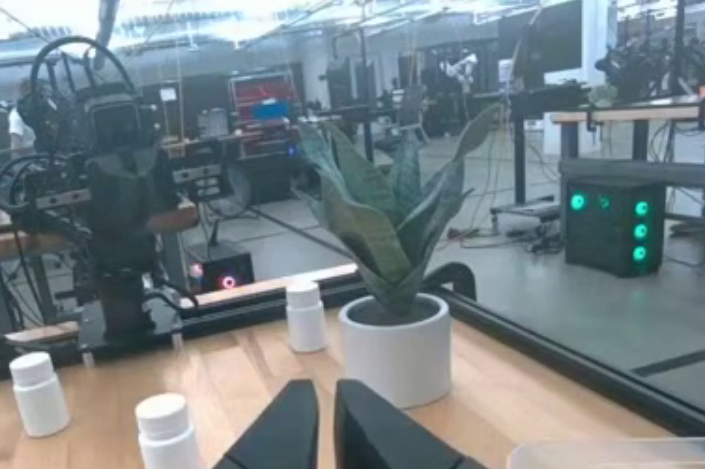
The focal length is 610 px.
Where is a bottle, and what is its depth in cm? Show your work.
Pixel: (38, 387)
Opposite edges: (26, 354), (51, 434)
Apparent span = sqrt((51 - 26)^2 + (434 - 354)^2) = 84 px
Actual span: about 7.7 cm
Distance = focal length * actual span / apparent span = 610 * 7.7 / 84 = 55.9 cm
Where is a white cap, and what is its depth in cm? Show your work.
Pixel: (163, 415)
Opposite edges: (139, 422), (186, 410)
Apparent span = sqrt((186 - 139)^2 + (422 - 410)^2) = 49 px
Actual span: about 3.3 cm
Distance = focal length * actual span / apparent span = 610 * 3.3 / 49 = 41.1 cm
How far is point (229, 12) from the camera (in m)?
4.35
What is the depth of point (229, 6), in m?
4.34
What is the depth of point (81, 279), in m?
0.72
